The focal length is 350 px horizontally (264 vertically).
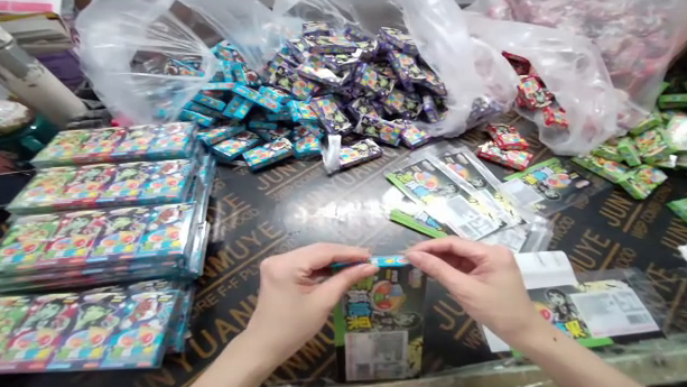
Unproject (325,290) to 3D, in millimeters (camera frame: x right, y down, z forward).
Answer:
(-13, 98, 291)

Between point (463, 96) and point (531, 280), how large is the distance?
14.52 inches

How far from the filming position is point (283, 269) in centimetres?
27.8

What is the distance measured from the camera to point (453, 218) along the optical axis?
51.5 cm

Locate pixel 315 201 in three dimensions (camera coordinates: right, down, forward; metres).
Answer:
(-0.041, 0.013, 0.550)

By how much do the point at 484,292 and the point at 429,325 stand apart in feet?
0.622

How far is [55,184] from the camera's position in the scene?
459 millimetres

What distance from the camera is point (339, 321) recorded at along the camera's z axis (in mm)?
358

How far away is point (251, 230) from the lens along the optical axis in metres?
0.525

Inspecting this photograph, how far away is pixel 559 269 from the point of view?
0.470 meters

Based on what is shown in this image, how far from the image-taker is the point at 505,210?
52.4 centimetres

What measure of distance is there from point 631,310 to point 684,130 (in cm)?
39.1

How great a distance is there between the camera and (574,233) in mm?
509

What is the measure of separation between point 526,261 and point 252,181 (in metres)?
0.431

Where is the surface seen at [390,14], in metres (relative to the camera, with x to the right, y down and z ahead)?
(0.108, -0.550, 0.745)

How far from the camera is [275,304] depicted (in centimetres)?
27.7

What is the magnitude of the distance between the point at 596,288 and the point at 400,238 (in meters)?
0.262

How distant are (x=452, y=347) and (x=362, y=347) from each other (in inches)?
4.90
